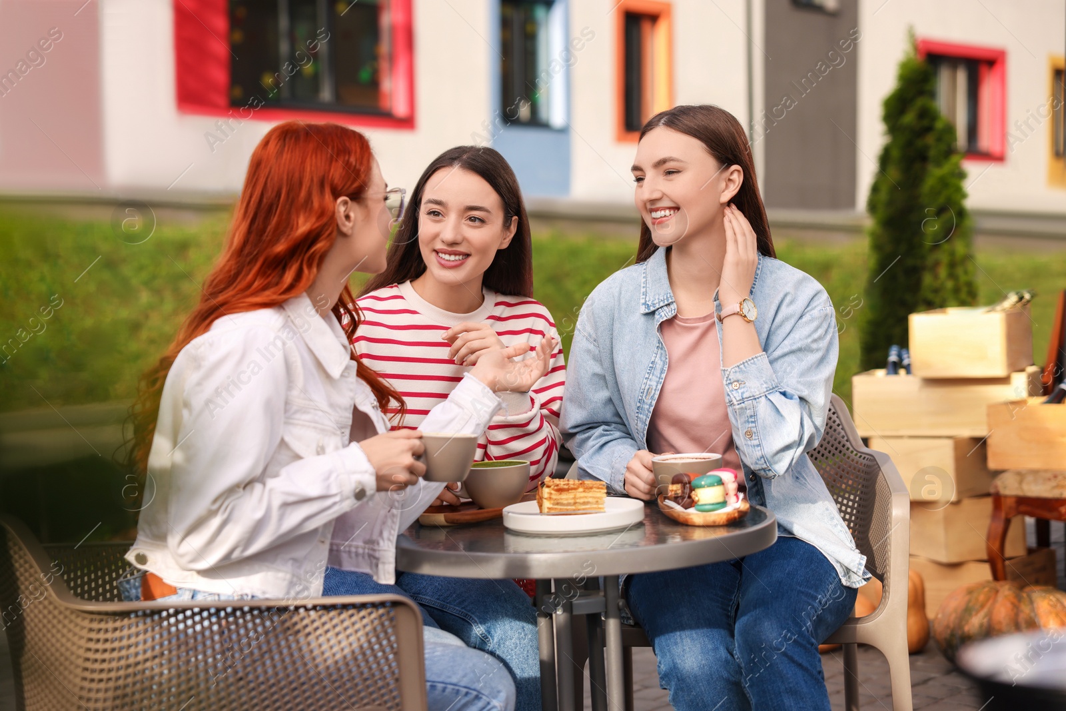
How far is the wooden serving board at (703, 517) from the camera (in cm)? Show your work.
Edges: (659, 508), (750, 509)
True span ≈ 17.4 cm
Apparent span = √((750 - 659)² + (509 - 508)²) = 91 px
Focal length ≈ 1040 px
Distance = focal length × true span / apparent span = 1040 × 17.4 / 91 = 198.9 cm
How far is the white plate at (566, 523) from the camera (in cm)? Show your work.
Edges: (502, 518), (644, 510)
True span ≈ 26.7 cm
Apparent span = √((644 - 502)² + (518 - 510)²) = 142 px
Distance = focal length × true span / apparent span = 1040 × 26.7 / 142 = 195.5 cm
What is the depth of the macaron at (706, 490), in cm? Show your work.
Edges: (708, 474), (708, 511)
True span ≈ 7.2 cm
Apparent span = 511 - 474 = 37 px
Distance = focal length × true span / apparent span = 1040 × 7.2 / 37 = 202.4 cm
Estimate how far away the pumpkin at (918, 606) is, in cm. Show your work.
Edges: (915, 570), (915, 653)
True span ≈ 33.3 cm
Apparent span = 653 - 570 = 83 px
Distance = focal length × true span / apparent span = 1040 × 33.3 / 83 = 417.3 cm
